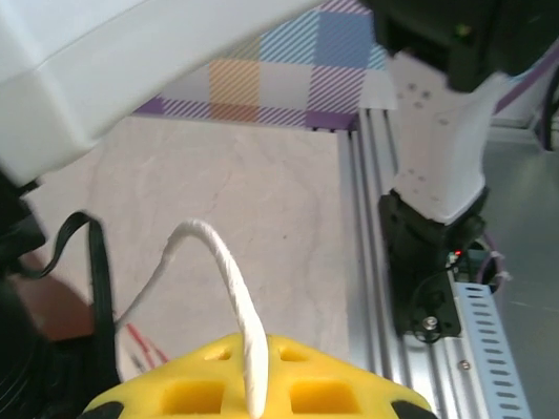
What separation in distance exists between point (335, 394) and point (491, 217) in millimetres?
575

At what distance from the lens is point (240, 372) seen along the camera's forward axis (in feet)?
0.24

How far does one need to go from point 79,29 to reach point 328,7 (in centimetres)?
60.4

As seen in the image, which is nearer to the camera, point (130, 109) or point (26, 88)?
point (26, 88)

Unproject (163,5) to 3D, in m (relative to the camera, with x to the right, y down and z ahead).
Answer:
(-0.025, -0.045, 0.088)

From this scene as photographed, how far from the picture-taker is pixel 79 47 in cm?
7.9

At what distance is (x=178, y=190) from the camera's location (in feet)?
1.87

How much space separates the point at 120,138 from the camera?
0.64m

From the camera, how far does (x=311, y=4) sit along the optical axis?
119mm

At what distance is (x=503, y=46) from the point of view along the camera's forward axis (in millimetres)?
182

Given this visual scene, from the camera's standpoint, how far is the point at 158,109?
75.5 cm

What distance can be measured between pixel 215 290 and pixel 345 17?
1.452ft

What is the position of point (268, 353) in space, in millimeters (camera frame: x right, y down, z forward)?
(-2, 28, 79)

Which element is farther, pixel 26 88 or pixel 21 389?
pixel 21 389

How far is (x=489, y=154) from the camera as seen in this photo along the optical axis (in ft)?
2.17

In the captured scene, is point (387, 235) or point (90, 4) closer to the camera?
point (90, 4)

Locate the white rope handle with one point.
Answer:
(230, 285)

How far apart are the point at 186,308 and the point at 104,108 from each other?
0.39 m
